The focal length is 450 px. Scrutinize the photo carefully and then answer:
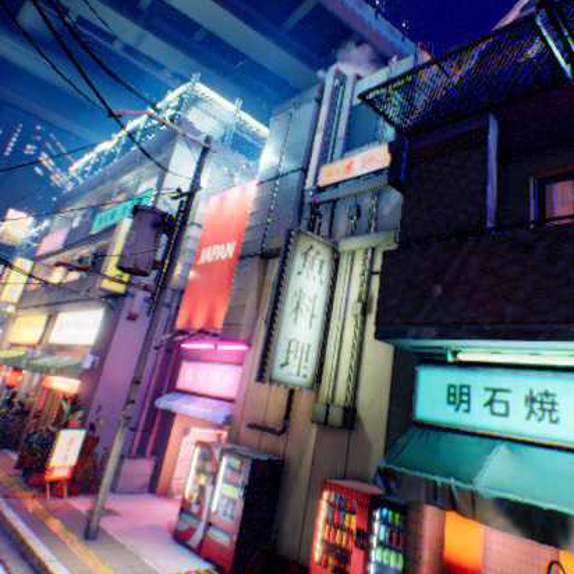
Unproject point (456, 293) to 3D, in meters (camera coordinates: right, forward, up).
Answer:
(2.00, 5.11, -0.06)

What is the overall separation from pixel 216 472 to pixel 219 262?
21.4 feet

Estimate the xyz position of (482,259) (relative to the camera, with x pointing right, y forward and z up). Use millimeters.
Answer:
(2274, 4950, 323)

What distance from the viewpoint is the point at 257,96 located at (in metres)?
31.3

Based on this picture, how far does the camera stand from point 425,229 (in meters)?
5.83

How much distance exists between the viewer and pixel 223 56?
98.1 ft

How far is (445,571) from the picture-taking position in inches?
244

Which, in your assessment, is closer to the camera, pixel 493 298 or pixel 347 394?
pixel 493 298

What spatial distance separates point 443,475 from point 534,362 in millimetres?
1693

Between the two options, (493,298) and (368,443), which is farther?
(368,443)

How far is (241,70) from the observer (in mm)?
30363

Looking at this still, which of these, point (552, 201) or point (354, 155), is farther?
point (354, 155)

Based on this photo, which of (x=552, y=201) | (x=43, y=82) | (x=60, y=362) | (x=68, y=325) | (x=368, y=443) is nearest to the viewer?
(x=552, y=201)

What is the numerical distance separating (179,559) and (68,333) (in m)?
11.7

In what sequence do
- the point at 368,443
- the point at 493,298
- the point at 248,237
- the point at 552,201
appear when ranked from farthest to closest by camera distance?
the point at 248,237, the point at 368,443, the point at 552,201, the point at 493,298

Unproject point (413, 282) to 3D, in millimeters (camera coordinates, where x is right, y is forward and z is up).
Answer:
(1631, 5615, 80)

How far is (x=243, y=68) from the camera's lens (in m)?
30.2

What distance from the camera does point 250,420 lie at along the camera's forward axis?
468 inches

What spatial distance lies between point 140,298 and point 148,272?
470 cm

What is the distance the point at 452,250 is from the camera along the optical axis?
5294 mm

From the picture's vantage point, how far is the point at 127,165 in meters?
20.6

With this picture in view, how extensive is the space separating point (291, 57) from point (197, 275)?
1780 centimetres

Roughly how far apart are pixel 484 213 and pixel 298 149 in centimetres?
875
